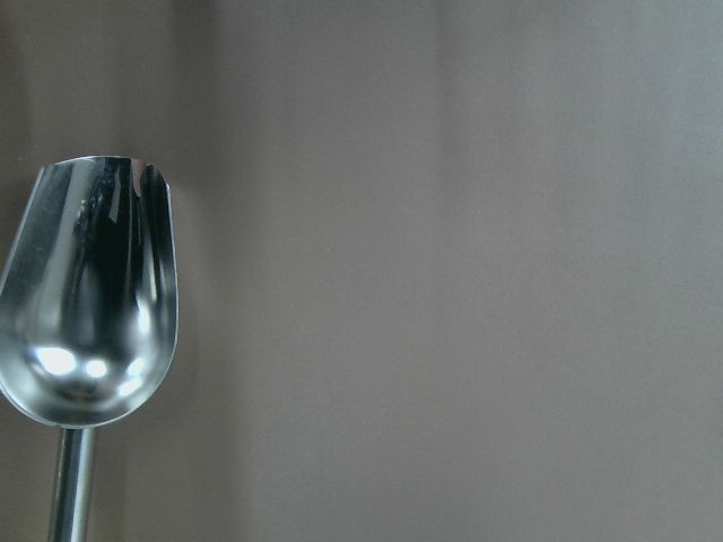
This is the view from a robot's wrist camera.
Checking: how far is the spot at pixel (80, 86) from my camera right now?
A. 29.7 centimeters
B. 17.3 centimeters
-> A.
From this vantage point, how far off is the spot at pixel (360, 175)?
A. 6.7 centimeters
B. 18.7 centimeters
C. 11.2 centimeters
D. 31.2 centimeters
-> D.
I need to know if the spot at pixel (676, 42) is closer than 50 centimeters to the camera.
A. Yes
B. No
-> A.
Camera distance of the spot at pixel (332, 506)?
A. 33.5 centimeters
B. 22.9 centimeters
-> A.
